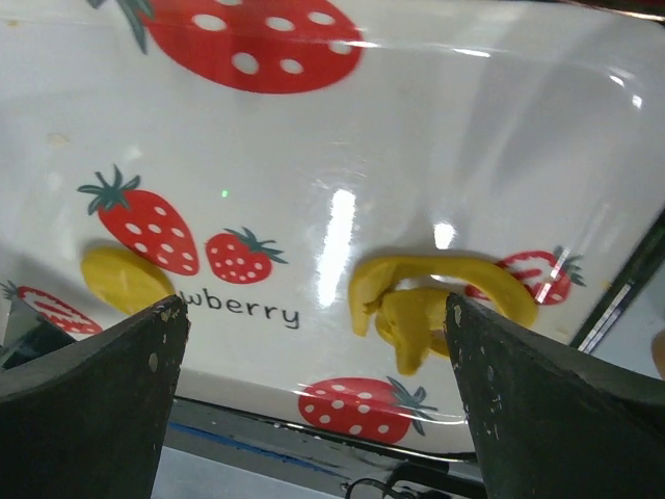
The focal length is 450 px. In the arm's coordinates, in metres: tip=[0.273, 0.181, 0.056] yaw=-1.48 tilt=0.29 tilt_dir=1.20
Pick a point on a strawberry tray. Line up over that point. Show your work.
Strawberry tray: pixel (139, 150)
Spot straight below the gripper: (341, 226)
Error right in the image ≈ -0.081 m
Error up in the image ≈ 0.023 m
Image right, in the arm's axes = (cos(yaw), sin(yaw)) = (cos(-1.48), sin(-1.48)) = (0.091, -0.996)
Image up, in the arm's axes = (-sin(yaw), cos(yaw)) = (0.996, 0.091)
Move = error right * image right + error up * image up = -0.081 * (0.091, -0.996) + 0.023 * (0.996, 0.091) = (0.016, 0.083) m
New position = tip + move = (0.273, 0.181) + (0.016, 0.083) = (0.289, 0.264) m
Distance to move = sqrt(0.016^2 + 0.083^2) = 0.085 m
Lined up to begin with (within 0.02 m)? 0.085 >= 0.02, so no
